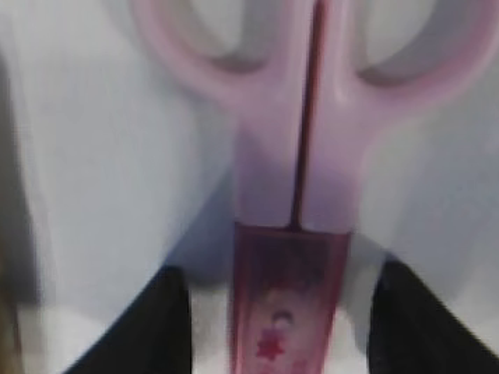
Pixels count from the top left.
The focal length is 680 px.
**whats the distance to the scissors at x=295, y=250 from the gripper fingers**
1.6 cm

